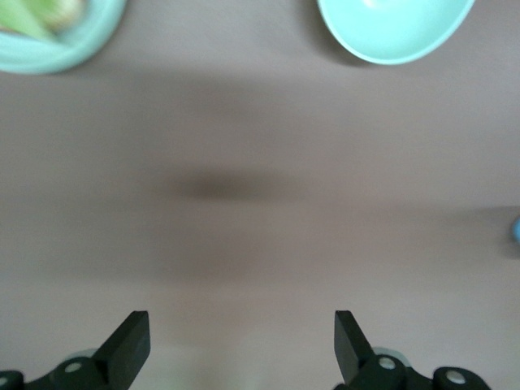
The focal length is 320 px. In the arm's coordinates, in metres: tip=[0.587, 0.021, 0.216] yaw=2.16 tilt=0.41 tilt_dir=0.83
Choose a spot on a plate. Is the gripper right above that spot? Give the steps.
Plate: pixel (24, 54)
Spot straight below the gripper: (232, 163)
Offset right in the image ≈ -0.179 m
Offset up in the image ≈ 0.117 m
Image right, in the arm's axes = (cos(yaw), sin(yaw)) = (cos(2.16), sin(2.16)) = (-0.556, 0.831)
Image up, in the arm's axes = (-sin(yaw), cos(yaw)) = (-0.831, -0.556)
Move = offset right × image right + offset up × image up = -0.179 × (-0.556, 0.831) + 0.117 × (-0.831, -0.556) = (0.002, -0.214) m
New position = tip + move = (0.587, 0.021) + (0.002, -0.214) = (0.589, -0.193) m
Distance to move = √(0.002² + (-0.214)²) = 0.214 m
Lined up (within 0.02 m)? 0.214 ≥ 0.02, so no
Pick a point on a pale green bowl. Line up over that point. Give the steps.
Pale green bowl: pixel (385, 32)
Spot straight below the gripper: (232, 163)
Offset right in the image ≈ 0.152 m
Offset up in the image ≈ 0.130 m
Image right, in the arm's axes = (cos(yaw), sin(yaw)) = (cos(2.16), sin(2.16)) = (-0.556, 0.831)
Image up, in the arm's axes = (-sin(yaw), cos(yaw)) = (-0.831, -0.556)
Move = offset right × image right + offset up × image up = 0.152 × (-0.556, 0.831) + 0.130 × (-0.831, -0.556) = (-0.193, 0.054) m
New position = tip + move = (0.587, 0.021) + (-0.193, 0.054) = (0.394, 0.075) m
Distance to move = √((-0.193)² + 0.054²) = 0.200 m
Lined up before the move (within 0.02 m)? 0.200 ≥ 0.02, so no
